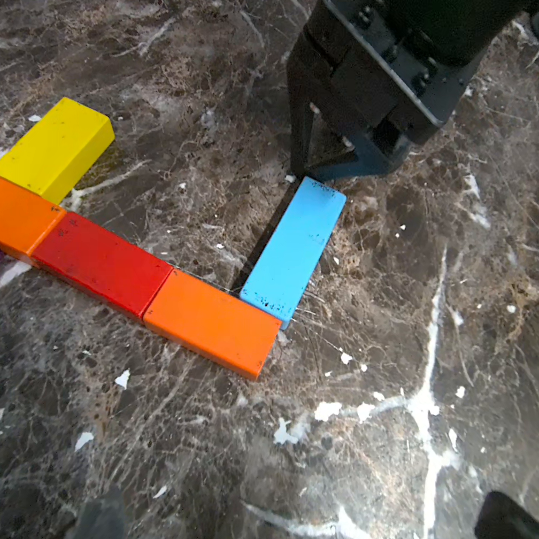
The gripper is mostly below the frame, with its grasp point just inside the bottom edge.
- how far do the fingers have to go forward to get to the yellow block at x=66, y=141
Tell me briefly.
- 152 millimetres from the fingertips.
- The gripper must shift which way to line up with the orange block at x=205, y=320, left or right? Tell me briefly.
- Hmm, left.
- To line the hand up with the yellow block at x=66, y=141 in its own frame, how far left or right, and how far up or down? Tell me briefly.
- You'd move 125 millimetres to the left and 74 millimetres up.
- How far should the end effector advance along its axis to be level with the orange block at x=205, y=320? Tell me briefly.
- About 90 millimetres.
